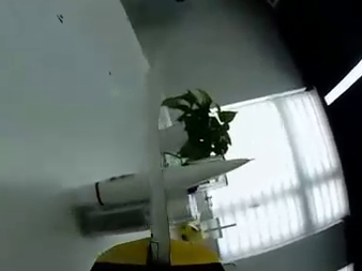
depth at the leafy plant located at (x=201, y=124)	102cm
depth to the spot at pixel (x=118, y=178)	21cm
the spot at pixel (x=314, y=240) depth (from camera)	220cm
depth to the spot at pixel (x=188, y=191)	24cm
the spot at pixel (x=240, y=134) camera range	257cm
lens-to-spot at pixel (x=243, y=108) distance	264cm
